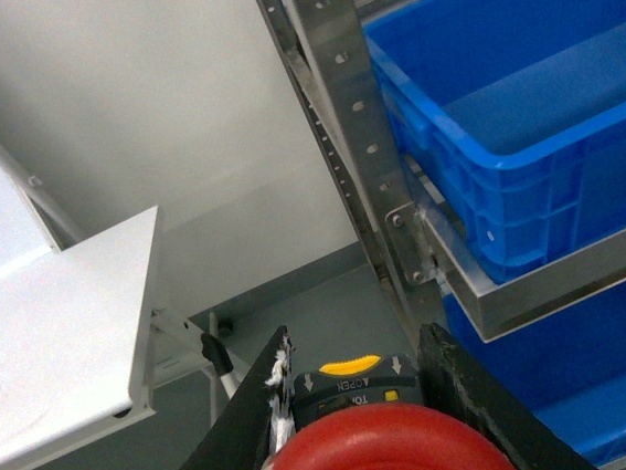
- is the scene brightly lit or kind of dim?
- it's kind of dim, with shadowy areas low down and a brighter patch at the left edge.
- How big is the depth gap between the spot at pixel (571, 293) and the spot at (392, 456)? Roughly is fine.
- The front-to-back separation from the spot at (392, 456) back to the spot at pixel (571, 293) is 0.40 m.
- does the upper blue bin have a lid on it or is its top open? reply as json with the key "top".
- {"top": "open"}
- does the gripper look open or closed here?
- i can't say for sure, since the red rounded thing at the bottom edge hides part of the gripper.
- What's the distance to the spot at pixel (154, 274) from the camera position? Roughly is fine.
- From where the picture was taken, the spot at pixel (154, 274) is about 0.78 m away.
